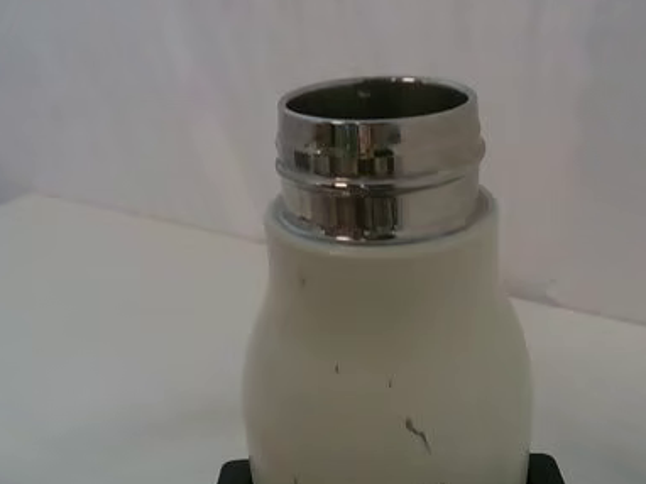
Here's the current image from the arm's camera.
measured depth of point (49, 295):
56.9 cm
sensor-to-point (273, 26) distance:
51.4 cm
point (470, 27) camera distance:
43.3 cm
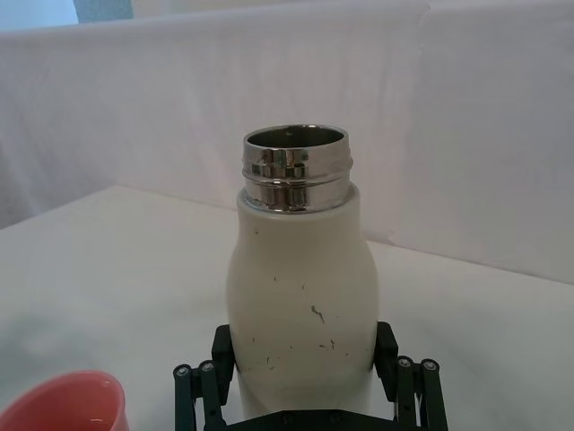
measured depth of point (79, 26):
61.3 cm
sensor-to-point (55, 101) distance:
73.2 cm
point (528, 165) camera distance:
37.0 cm
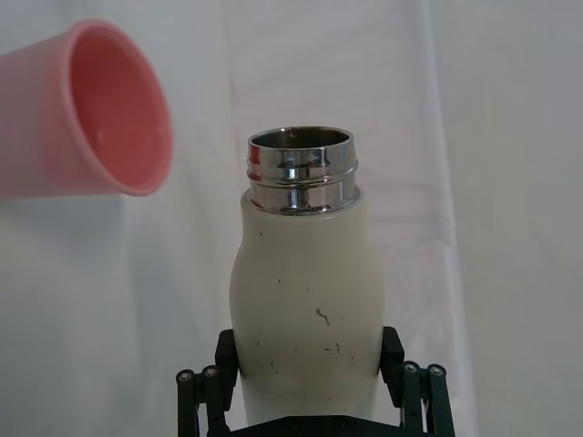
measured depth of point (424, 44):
50.1 cm
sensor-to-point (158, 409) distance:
27.7 cm
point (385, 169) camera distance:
50.9 cm
